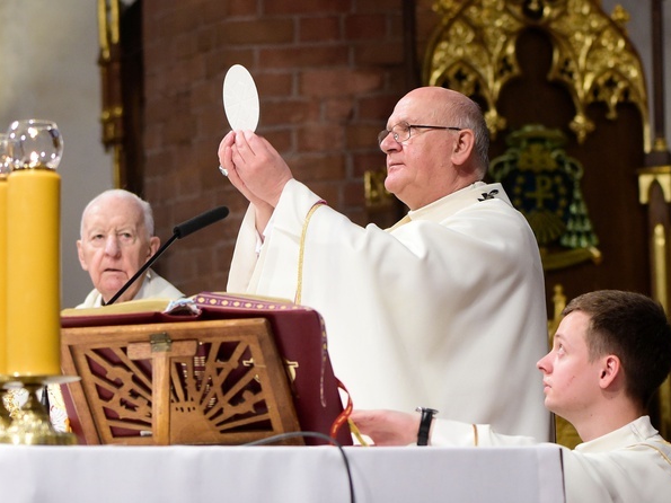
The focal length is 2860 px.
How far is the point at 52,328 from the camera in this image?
151 inches

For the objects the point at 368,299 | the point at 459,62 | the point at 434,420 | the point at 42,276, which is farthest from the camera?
the point at 459,62

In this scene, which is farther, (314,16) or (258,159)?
(314,16)

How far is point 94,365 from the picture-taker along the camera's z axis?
457 centimetres

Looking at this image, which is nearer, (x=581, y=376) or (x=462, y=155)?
(x=581, y=376)

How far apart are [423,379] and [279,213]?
530mm

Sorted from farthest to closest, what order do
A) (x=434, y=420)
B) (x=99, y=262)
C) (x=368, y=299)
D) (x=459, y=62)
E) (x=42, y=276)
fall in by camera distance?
(x=459, y=62) > (x=99, y=262) > (x=368, y=299) > (x=434, y=420) > (x=42, y=276)

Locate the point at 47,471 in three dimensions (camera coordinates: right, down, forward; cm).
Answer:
(-37, 28, 370)

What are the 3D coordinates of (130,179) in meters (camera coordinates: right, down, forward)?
(-0.97, -0.34, 13.49)

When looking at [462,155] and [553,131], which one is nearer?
[462,155]

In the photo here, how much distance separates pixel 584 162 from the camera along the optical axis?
484 inches

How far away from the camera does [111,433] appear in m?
4.67

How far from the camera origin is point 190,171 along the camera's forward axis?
12582mm

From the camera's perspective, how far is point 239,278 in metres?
7.70

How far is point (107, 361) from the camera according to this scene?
451 centimetres

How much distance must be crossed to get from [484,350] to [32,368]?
10.6 feet

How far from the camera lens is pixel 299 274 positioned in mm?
6761

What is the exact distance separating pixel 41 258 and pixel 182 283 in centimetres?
879

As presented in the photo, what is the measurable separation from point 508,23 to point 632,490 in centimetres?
730

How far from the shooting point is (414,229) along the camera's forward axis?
273 inches

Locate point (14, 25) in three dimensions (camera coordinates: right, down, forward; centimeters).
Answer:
(-158, -111, 1405)

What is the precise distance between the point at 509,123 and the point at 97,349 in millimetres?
7816

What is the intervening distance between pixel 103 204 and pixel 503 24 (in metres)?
2.89
